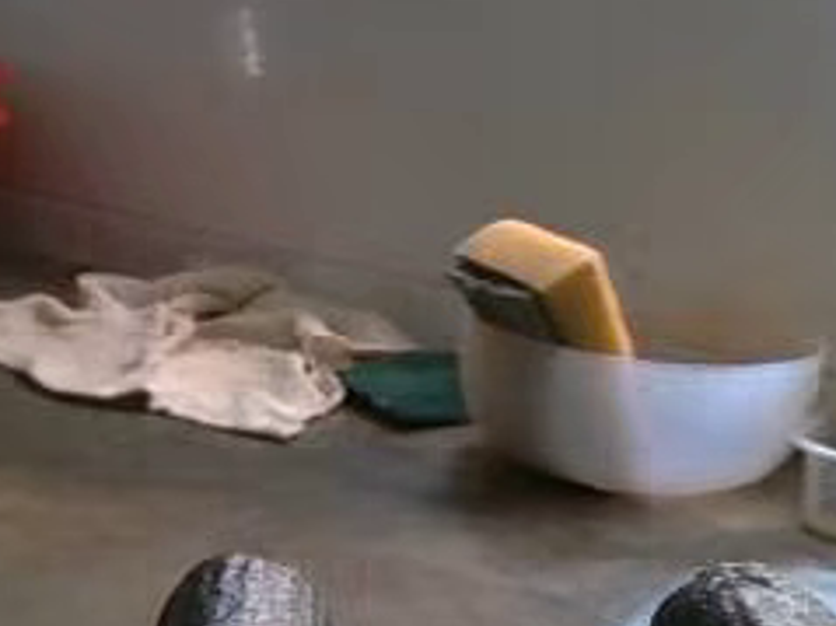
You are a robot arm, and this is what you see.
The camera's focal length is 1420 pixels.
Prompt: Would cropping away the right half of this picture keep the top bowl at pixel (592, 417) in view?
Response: No.

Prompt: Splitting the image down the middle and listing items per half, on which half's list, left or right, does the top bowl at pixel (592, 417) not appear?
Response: Left.

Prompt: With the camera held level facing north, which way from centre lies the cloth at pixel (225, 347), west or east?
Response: West.

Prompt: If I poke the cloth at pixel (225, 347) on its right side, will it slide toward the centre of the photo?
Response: No.

